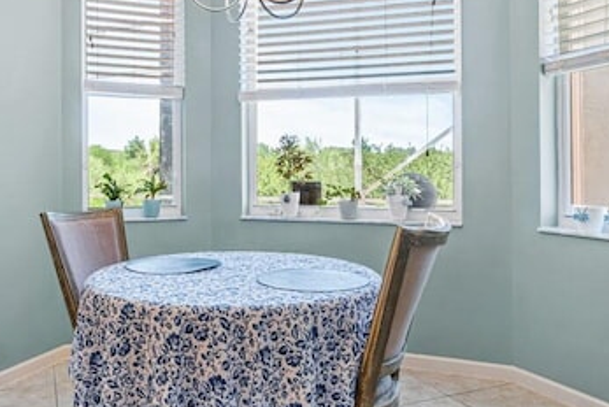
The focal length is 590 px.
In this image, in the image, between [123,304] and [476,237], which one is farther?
[476,237]

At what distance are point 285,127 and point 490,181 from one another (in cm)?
119

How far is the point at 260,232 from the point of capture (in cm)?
360

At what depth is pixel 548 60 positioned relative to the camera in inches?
118

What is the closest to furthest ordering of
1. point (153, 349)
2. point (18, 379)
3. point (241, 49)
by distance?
1. point (153, 349)
2. point (18, 379)
3. point (241, 49)

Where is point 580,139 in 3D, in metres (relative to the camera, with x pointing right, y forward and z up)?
(1.31, 3.05, 0.32)

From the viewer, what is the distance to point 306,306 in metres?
1.76

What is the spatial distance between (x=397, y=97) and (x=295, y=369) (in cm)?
208

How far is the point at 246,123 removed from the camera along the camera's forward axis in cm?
365

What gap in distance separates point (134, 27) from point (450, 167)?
6.68 ft

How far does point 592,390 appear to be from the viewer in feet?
9.57

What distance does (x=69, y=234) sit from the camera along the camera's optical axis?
229 centimetres

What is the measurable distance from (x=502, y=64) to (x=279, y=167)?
4.42 feet

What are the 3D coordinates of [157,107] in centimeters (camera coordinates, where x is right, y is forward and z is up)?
(-93, 360, 60)

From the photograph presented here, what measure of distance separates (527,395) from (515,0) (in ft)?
6.38

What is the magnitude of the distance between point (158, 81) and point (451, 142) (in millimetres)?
1757

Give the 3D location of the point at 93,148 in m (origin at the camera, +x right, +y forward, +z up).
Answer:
(-1.27, 3.43, 0.33)

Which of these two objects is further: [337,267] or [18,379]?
[18,379]

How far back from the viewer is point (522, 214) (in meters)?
3.17

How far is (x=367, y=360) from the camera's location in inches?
71.9

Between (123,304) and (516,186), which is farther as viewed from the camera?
(516,186)

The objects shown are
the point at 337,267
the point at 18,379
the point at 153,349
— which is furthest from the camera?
the point at 18,379

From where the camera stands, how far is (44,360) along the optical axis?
10.5 feet
